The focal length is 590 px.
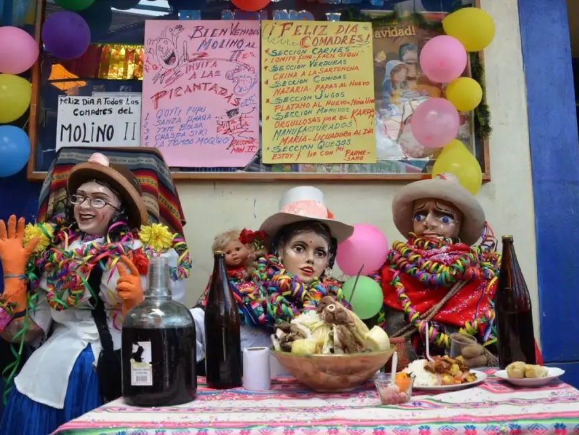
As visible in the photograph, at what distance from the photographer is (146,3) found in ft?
9.24

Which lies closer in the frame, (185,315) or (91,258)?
(185,315)

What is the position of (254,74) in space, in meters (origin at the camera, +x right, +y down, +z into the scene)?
(-0.17, -0.68, 2.80)

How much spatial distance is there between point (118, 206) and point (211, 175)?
0.64 metres

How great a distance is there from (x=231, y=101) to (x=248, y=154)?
0.88 ft

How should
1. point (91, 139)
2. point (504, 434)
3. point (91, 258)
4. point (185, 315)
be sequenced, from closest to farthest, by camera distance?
point (504, 434) → point (185, 315) → point (91, 258) → point (91, 139)

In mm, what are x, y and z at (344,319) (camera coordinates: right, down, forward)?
(126, 235, 1351)

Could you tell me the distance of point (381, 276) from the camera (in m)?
2.32

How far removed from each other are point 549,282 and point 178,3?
2217mm

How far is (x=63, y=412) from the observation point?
1948 millimetres

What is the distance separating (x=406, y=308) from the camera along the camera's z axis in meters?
2.15

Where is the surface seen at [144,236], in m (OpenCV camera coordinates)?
(-0.51, 0.07, 2.05)

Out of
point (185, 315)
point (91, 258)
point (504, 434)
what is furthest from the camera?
point (91, 258)

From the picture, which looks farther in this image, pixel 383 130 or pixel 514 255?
pixel 383 130

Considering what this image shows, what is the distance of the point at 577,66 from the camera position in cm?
451

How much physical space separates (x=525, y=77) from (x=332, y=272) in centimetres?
136

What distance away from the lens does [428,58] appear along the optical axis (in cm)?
266

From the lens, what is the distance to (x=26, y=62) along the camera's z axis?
257cm

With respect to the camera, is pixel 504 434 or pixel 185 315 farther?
pixel 185 315

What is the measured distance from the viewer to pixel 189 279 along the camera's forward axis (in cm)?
271

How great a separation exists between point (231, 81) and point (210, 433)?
6.60ft

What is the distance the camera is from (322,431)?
108 cm

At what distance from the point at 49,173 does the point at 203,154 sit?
27.0 inches
